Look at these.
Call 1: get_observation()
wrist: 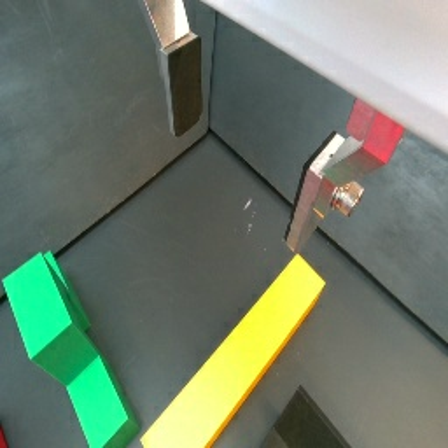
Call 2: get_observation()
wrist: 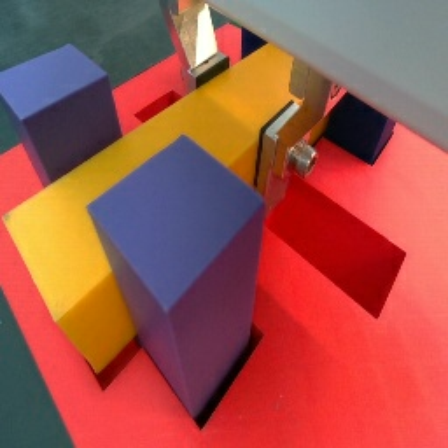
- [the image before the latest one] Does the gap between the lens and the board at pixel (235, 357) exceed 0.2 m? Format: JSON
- {"estimate": true}
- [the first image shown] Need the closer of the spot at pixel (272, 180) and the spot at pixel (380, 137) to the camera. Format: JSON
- {"estimate": "spot at pixel (380, 137)"}
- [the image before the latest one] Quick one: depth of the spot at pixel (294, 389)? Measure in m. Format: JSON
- {"estimate_m": 0.270}
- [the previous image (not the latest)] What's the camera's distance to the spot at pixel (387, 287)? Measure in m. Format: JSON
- {"estimate_m": 0.312}
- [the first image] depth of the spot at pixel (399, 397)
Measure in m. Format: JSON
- {"estimate_m": 0.266}
